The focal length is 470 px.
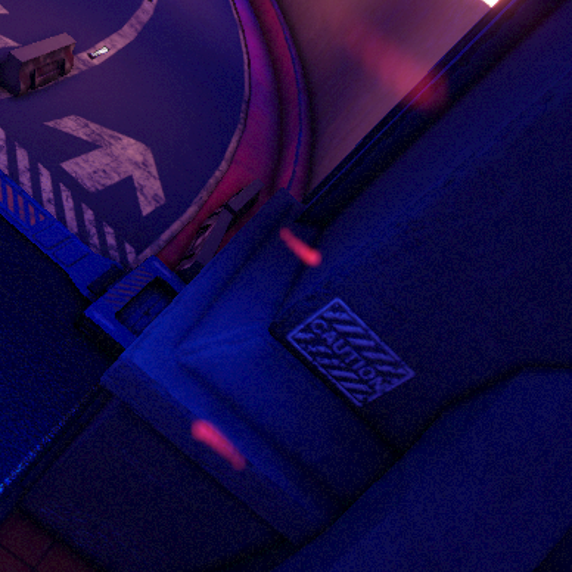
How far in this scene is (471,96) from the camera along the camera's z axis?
14.9ft

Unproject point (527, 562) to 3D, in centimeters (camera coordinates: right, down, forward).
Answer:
(168, 195, 321)

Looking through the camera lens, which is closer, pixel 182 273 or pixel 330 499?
pixel 330 499

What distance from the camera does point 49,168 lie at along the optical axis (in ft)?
33.4

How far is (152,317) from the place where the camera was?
9288 mm

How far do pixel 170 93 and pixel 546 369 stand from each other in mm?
15598

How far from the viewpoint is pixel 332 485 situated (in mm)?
3951

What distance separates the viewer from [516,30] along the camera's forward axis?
476 cm

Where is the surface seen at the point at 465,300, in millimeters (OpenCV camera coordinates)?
(1226, 118, 3319)

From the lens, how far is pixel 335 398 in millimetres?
4013

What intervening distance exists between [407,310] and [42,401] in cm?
603

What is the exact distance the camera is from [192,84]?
17.8 m

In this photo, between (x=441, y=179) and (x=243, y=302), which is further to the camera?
(x=243, y=302)

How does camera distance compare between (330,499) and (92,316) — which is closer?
(330,499)

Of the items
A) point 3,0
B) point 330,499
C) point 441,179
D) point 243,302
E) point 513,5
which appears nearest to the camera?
point 441,179

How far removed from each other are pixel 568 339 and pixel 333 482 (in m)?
2.12

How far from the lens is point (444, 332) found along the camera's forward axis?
3.47m

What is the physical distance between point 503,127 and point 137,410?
3206mm

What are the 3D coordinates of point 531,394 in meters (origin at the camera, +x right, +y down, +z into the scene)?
(1.71, 0.78, 3.33)

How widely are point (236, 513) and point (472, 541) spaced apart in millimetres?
2269

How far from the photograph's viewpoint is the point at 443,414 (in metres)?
3.69

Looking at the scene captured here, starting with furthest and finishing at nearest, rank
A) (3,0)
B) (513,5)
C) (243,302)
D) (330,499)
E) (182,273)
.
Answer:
(3,0) → (182,273) → (513,5) → (243,302) → (330,499)

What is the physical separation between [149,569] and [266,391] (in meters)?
3.48
